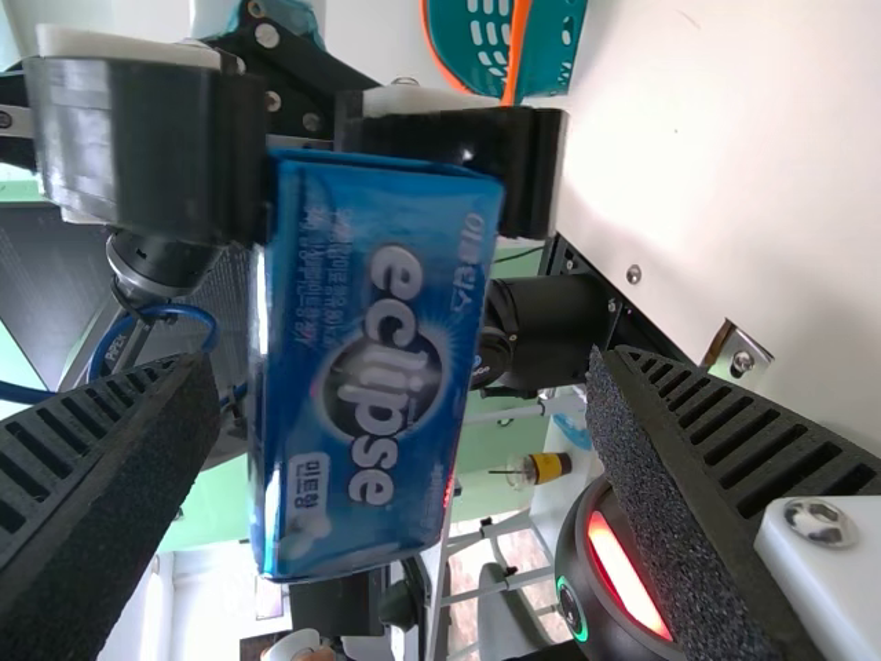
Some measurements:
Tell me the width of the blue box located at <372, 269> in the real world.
4.2 cm

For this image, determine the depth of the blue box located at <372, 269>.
9.4 cm

